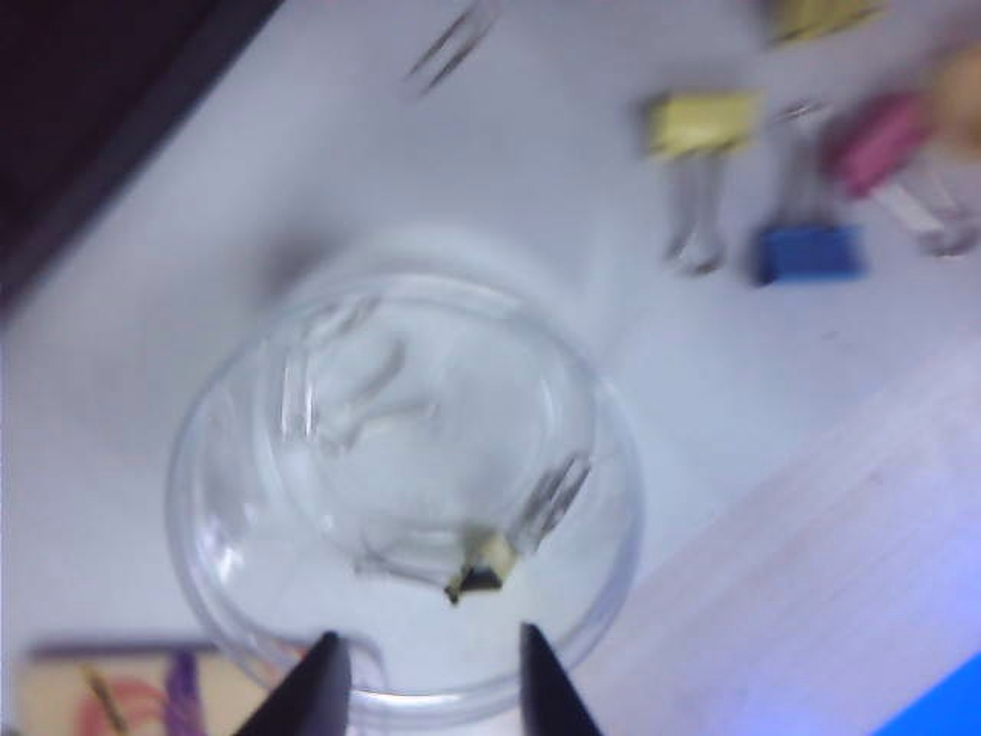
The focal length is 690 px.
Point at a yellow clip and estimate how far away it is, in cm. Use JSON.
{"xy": [693, 123], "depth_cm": 18.5}
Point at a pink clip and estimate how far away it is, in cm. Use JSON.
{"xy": [891, 137], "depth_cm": 18.6}
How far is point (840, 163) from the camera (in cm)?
18.6
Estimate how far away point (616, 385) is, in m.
0.206
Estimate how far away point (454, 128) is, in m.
0.190
